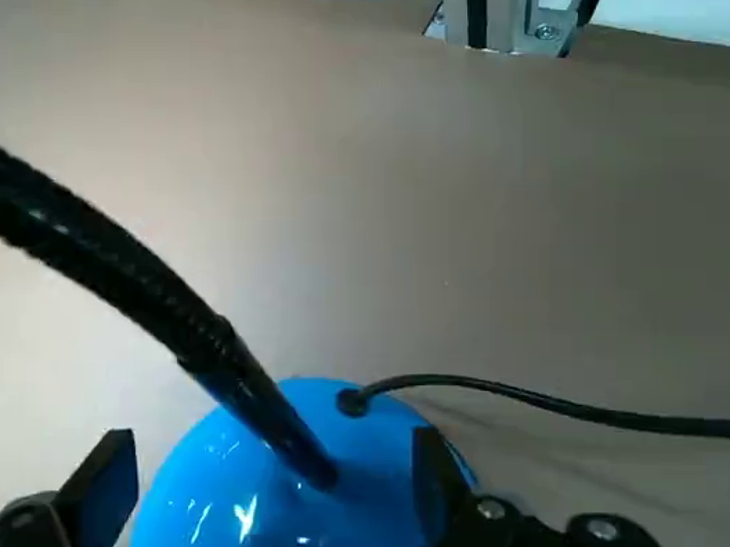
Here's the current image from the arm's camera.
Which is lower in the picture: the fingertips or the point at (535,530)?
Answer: In the picture, the point at (535,530) appears lower than the fingertips.
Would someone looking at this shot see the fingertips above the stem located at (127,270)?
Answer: No.
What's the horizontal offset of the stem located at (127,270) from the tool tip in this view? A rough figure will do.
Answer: Approximately 15 millimeters left.
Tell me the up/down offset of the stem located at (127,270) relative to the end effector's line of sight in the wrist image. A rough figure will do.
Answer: Move 61 millimeters up.
